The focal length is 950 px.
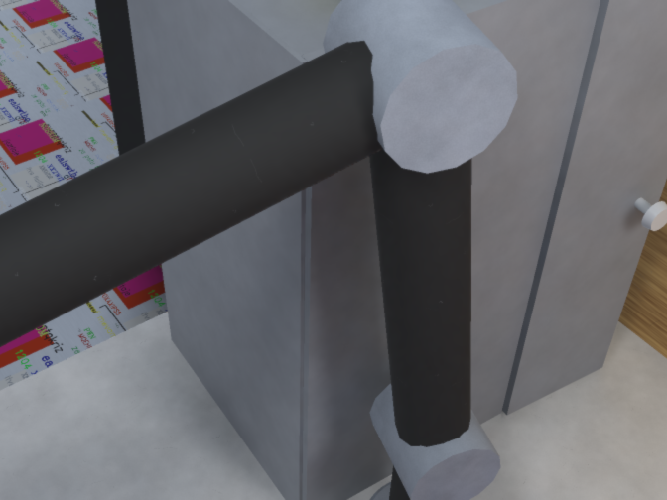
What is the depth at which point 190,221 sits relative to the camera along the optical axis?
1.560 ft

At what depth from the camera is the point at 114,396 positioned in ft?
3.29

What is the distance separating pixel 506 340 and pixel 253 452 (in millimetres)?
275

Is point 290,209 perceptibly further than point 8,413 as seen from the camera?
No

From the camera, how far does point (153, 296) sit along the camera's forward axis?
7.846 ft

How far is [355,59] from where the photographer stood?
0.49m

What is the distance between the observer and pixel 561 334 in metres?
0.95

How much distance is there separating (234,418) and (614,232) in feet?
1.35

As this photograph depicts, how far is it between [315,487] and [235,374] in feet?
0.43

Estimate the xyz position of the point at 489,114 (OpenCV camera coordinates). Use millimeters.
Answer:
(82, -72, 505)

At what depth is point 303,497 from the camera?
88.0 centimetres

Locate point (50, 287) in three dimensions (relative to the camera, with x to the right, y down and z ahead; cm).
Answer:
(-13.9, 1.8, 46.1)

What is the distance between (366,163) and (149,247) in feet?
0.69

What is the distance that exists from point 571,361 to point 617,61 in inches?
14.96

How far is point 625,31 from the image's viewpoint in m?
0.71

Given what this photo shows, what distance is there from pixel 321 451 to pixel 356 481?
0.09m

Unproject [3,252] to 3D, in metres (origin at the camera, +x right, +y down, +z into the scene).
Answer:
(-0.160, 0.001, 0.455)

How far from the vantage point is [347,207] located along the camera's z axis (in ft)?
2.16

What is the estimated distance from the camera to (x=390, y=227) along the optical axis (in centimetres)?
57.9
